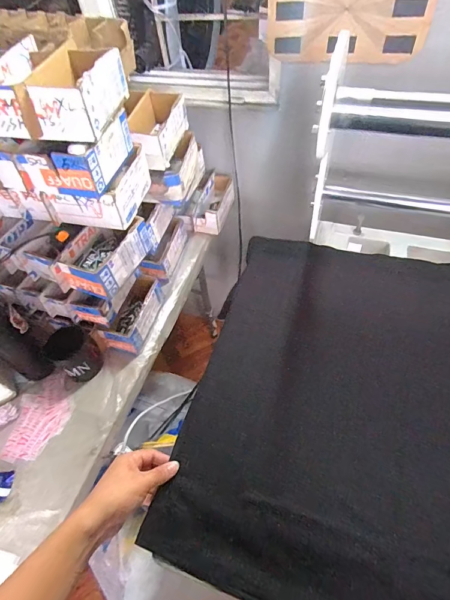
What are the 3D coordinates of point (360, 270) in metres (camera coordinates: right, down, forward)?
(0.272, -0.060, 0.709)

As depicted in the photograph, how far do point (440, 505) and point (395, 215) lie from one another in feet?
2.593

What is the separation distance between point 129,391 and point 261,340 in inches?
12.48

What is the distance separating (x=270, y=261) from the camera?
28.34 inches

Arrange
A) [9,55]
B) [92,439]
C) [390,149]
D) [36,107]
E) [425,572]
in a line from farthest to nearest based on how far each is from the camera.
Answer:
[390,149]
[92,439]
[9,55]
[36,107]
[425,572]

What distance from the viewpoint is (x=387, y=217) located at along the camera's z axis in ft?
3.381

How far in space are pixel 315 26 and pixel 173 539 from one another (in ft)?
3.002

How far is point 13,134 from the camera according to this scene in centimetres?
55.1

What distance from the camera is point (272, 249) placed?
0.745 m

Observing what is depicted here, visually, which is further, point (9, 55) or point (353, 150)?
point (353, 150)

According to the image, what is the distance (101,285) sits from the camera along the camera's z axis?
2.104 ft

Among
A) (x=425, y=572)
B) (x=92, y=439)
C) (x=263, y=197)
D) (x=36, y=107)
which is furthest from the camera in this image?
(x=263, y=197)

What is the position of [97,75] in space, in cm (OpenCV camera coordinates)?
(-18.7, -33.0, 51.7)

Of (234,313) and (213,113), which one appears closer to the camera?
(234,313)

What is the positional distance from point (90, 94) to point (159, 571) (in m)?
0.943

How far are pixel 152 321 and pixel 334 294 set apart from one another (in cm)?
40.8

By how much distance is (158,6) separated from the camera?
2.882 ft

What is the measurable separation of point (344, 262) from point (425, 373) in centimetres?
26.3

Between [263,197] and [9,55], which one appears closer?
[9,55]

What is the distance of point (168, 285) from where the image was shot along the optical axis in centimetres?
88.5

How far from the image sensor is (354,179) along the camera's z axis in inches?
36.20

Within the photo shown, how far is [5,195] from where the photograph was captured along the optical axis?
0.629 metres

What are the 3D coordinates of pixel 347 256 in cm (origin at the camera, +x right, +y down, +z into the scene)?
(25.7, -9.2, 74.2)
